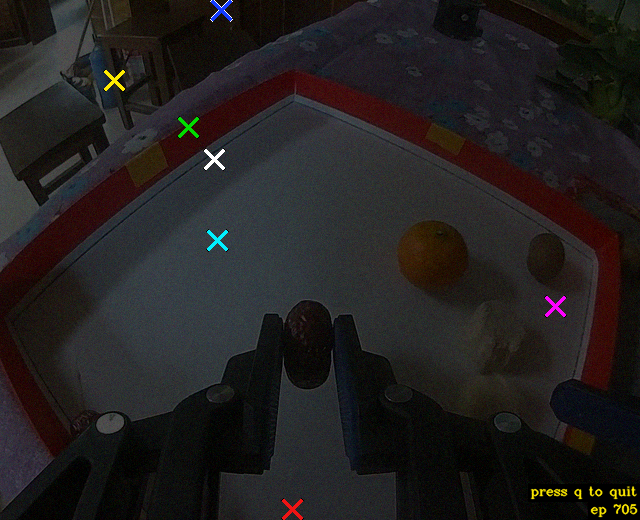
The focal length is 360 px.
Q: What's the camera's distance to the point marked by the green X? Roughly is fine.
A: around 20 cm
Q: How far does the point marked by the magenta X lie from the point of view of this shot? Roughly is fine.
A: around 17 cm
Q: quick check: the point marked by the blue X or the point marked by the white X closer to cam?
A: the point marked by the white X
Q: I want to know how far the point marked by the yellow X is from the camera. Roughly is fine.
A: around 117 cm
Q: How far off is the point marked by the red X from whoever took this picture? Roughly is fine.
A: around 11 cm
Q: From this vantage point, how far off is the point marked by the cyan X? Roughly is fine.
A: around 18 cm
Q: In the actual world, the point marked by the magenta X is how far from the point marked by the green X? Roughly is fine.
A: around 24 cm
